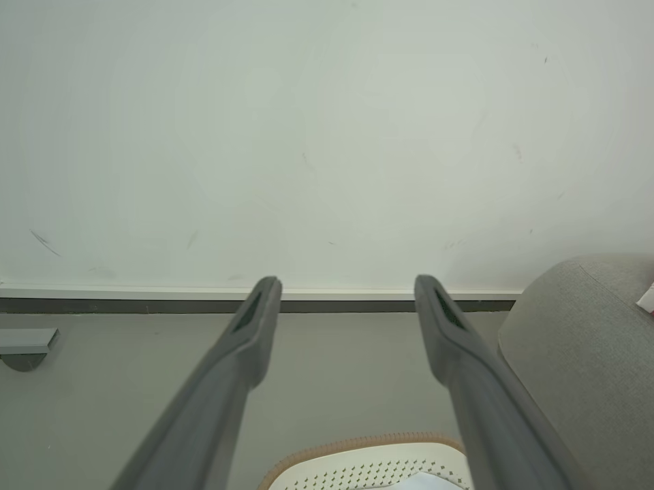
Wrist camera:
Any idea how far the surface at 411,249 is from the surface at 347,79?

38.1 centimetres

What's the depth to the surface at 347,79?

55.7 centimetres

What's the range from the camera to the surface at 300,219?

67.6 centimetres

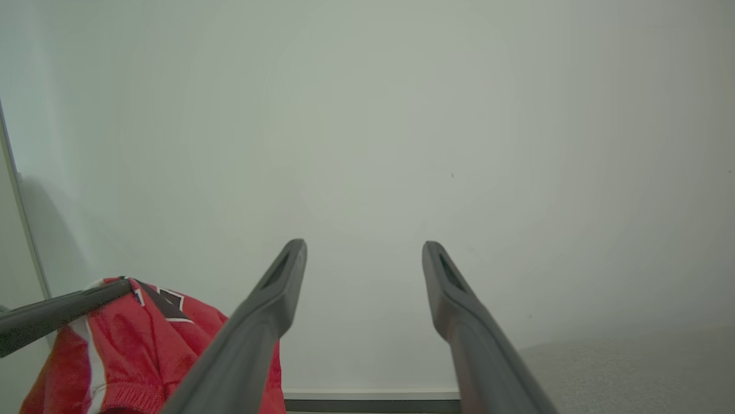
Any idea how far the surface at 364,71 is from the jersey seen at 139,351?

60.8 centimetres

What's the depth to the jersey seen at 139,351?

19.8 centimetres

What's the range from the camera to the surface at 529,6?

57.4 centimetres

